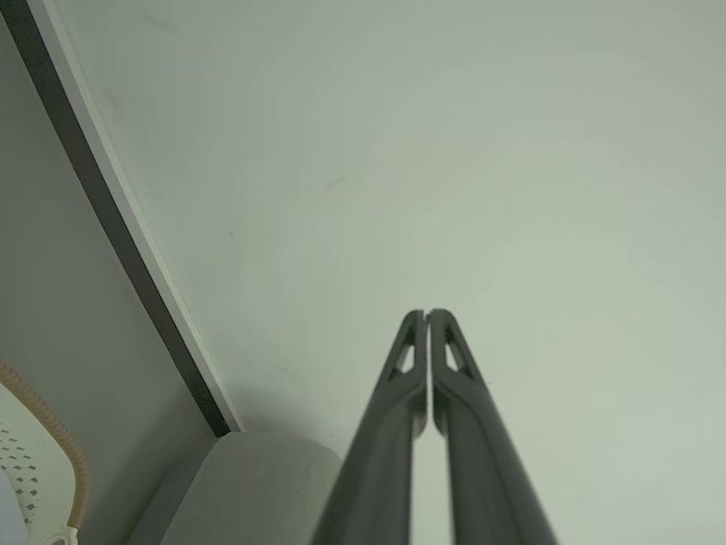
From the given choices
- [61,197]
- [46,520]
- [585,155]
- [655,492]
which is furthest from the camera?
[655,492]

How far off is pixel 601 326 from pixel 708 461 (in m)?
0.520

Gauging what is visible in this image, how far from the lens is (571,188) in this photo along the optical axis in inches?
20.03

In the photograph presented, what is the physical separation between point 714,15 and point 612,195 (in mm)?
231

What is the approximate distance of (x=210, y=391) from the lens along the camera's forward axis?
803 millimetres

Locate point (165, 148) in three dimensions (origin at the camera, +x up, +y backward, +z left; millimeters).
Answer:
(171, -577, 271)

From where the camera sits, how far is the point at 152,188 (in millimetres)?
611

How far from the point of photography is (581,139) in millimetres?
478

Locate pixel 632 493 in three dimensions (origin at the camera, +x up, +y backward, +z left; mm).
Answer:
(-540, -816, -654)

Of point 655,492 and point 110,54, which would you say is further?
point 655,492

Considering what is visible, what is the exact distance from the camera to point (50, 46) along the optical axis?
52.1 centimetres

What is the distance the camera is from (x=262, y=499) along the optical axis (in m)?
0.611

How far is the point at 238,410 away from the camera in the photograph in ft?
2.756

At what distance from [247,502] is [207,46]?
64.6 centimetres

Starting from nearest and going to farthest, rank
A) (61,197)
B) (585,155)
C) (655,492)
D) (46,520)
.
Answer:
1. (46,520)
2. (585,155)
3. (61,197)
4. (655,492)

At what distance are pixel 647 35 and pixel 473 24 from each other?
0.207 meters

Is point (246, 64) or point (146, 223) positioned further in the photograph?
point (146, 223)

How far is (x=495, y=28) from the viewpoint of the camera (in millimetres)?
438

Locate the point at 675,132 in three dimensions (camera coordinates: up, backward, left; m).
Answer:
(0.187, -0.453, -0.408)

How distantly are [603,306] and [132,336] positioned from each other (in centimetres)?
79.4

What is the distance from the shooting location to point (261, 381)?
2.575 ft

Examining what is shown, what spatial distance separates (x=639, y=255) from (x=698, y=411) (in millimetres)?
425

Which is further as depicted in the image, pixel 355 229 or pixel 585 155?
pixel 355 229
